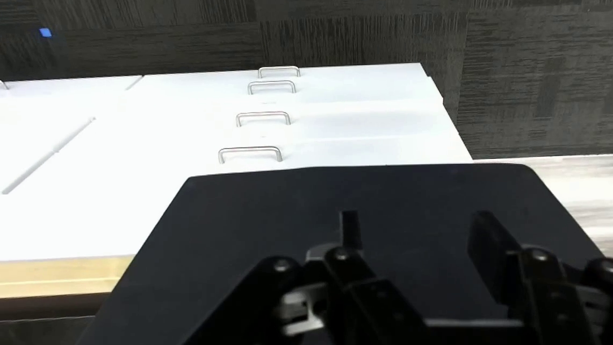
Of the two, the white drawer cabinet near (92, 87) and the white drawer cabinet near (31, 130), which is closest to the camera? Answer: The white drawer cabinet near (31, 130)
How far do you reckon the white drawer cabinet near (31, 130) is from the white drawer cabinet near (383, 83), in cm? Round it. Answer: 79 centimetres
